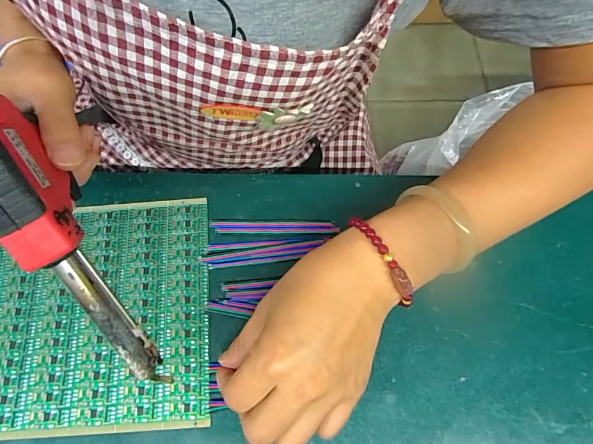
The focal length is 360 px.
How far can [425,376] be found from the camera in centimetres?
26.4

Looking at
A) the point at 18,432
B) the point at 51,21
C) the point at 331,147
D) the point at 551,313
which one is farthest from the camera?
the point at 331,147

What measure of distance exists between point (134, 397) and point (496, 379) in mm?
249

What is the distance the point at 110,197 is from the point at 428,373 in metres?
0.28

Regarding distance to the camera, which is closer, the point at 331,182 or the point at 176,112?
the point at 176,112

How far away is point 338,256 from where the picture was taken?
21.9 cm

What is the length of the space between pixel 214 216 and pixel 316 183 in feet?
0.29

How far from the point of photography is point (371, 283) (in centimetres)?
21.7

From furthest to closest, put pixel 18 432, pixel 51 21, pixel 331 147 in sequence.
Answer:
pixel 331 147 > pixel 18 432 > pixel 51 21

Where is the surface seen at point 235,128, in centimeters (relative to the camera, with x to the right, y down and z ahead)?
(-4.7, -7.1, 26.3)

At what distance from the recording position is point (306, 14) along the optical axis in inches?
7.25

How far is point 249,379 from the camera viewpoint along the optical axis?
19.8 cm

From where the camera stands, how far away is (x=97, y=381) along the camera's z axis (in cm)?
24.5

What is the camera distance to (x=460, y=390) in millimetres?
263

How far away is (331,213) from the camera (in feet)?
0.96

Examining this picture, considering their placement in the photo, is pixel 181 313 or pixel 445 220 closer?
pixel 445 220

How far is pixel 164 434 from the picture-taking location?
241mm

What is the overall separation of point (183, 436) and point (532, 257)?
28.4 cm

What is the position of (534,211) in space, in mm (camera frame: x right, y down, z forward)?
(150, -8, 247)

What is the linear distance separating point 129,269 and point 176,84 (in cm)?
14.6

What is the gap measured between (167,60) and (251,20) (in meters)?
0.06

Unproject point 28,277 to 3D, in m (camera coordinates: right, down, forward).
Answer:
(-0.211, 0.044, 0.262)

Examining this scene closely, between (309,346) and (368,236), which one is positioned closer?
(309,346)
